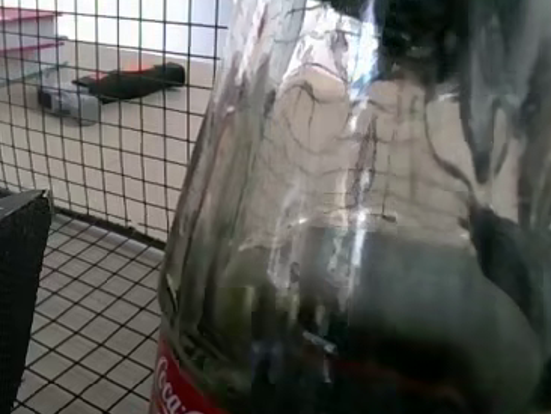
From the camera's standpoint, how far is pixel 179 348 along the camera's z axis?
0.065 metres

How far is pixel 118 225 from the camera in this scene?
0.299m

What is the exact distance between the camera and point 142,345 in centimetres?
22.0

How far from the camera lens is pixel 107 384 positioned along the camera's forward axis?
0.200 meters

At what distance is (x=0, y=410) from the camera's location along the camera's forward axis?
0.072 metres

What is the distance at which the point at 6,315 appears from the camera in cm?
7.4
